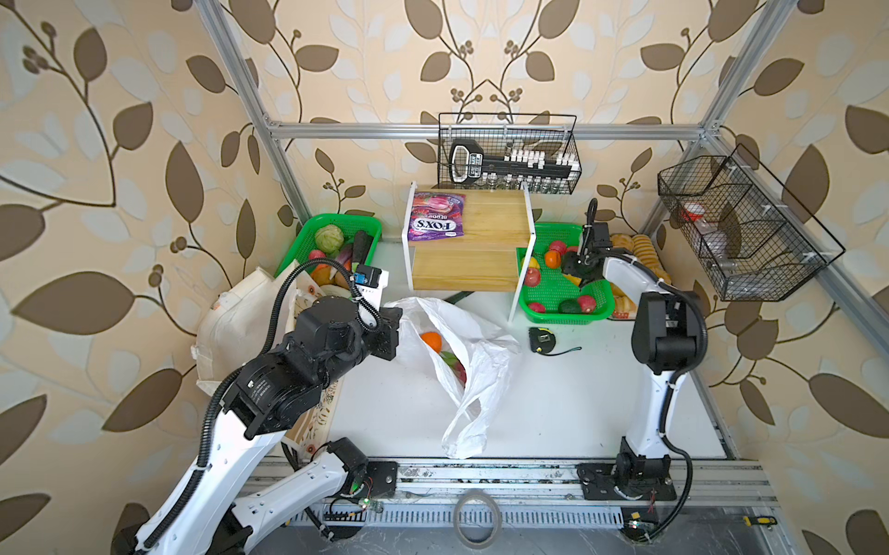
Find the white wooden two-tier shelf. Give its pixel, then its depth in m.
(452, 240), 0.768 m
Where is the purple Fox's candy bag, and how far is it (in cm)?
(433, 214), 78.8 cm
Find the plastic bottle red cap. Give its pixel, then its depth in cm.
(694, 212), 81.9 cm
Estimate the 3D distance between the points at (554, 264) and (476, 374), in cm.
53.3
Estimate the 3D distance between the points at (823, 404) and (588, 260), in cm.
50.1
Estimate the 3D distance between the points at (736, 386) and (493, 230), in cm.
71.6
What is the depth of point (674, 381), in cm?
58.3
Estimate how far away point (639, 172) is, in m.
1.041
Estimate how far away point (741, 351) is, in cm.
83.9
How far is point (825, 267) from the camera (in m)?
0.606
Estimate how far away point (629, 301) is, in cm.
65.5
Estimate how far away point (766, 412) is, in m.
0.762
